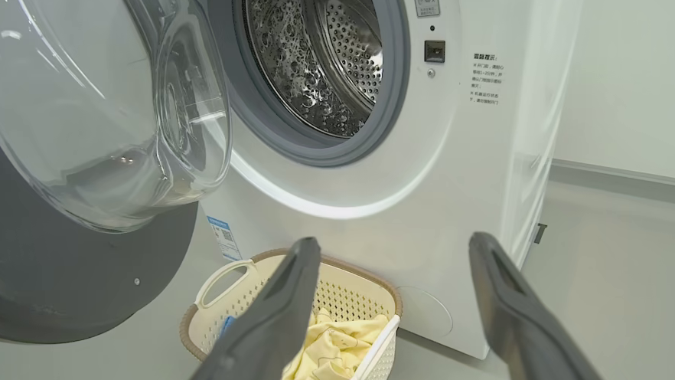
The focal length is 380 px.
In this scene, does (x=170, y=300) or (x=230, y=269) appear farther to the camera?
(x=170, y=300)

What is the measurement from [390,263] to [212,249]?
1.708 ft

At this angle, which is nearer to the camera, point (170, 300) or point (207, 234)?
point (170, 300)

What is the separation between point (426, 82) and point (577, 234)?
0.625 m

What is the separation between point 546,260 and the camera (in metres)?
0.726

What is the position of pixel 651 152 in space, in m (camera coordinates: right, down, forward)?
(0.739, -0.091, 0.793)

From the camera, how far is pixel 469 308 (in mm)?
490

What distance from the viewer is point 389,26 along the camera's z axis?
1.246 feet

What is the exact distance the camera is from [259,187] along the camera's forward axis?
63.5cm

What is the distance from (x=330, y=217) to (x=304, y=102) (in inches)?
6.74

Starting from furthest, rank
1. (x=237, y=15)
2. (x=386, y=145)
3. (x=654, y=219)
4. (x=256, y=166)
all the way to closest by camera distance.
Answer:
1. (x=654, y=219)
2. (x=256, y=166)
3. (x=237, y=15)
4. (x=386, y=145)

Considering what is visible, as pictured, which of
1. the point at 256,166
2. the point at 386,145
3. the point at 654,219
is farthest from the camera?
the point at 654,219

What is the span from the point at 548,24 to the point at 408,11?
0.137 metres

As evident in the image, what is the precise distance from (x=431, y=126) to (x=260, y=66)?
0.281 metres

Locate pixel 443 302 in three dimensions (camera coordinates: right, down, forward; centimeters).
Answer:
(14.7, 15.7, 51.2)

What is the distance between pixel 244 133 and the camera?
612 millimetres

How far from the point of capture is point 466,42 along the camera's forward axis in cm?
33.2

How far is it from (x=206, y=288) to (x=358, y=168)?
279 mm

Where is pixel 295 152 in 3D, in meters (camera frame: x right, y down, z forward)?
(-0.059, -0.053, 0.561)

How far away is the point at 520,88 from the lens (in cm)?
32.2

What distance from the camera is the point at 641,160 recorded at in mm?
815

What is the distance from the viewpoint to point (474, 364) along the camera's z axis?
0.552 meters

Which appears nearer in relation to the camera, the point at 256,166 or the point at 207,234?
the point at 256,166
